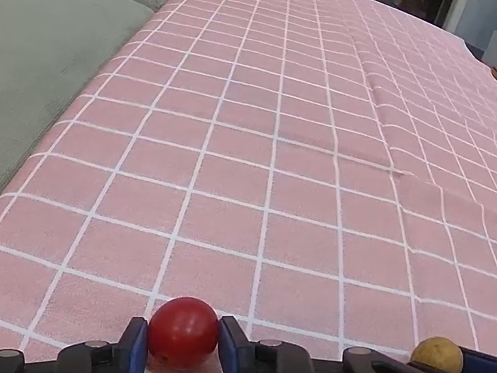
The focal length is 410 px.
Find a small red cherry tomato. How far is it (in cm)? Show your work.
Position in the image: (183, 329)
Edges: (183, 297), (183, 368)
Size in pixels = 368 - 297 = 71 px
True size ≈ 2.7 cm
Distance = focal length × true size / size in pixels = 410 × 2.7 / 71 = 15.6 cm
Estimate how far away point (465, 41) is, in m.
2.16
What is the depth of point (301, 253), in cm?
21.7
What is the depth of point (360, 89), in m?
0.37
